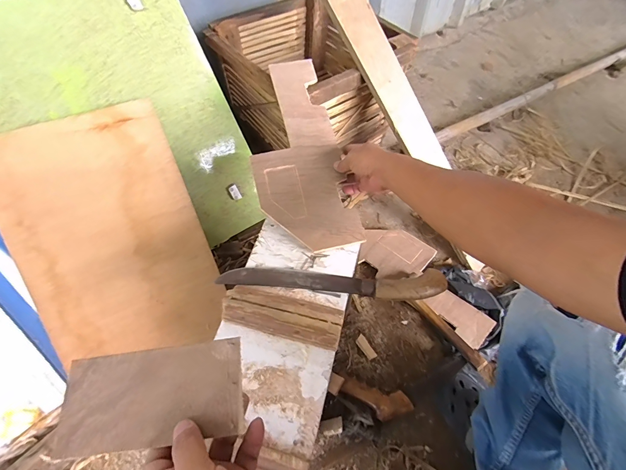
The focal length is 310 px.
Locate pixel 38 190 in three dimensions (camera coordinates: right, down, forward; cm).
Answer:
(-51.6, -8.4, 59.2)

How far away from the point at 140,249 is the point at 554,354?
27.84 inches

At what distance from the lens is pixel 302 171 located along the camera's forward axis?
22.09 inches

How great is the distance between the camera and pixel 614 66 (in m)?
1.363

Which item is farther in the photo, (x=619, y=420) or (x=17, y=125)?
(x=17, y=125)

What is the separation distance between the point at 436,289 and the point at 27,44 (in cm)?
82.2

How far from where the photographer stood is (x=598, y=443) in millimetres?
324

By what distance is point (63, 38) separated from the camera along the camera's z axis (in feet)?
1.896

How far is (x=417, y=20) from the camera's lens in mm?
1265

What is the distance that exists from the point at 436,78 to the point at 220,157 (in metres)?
1.017

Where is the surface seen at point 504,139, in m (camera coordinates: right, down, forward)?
(0.674, -0.337, 1.108)

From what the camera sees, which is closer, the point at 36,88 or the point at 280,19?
the point at 36,88

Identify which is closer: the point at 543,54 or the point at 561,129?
the point at 561,129

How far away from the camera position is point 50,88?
59.6 cm

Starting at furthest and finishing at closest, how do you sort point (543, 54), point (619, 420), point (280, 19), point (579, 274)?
point (543, 54)
point (280, 19)
point (619, 420)
point (579, 274)

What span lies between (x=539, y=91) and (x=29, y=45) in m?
1.506

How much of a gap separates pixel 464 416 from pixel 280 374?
1.395ft

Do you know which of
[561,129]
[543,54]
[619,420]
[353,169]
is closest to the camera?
[619,420]

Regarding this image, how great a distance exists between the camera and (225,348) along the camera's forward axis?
290 mm

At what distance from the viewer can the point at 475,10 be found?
1.432m

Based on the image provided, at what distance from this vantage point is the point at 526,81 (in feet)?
4.182

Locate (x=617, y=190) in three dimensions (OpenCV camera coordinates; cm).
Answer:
(96.9, -14.2, 100.2)

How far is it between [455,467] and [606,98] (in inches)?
58.36
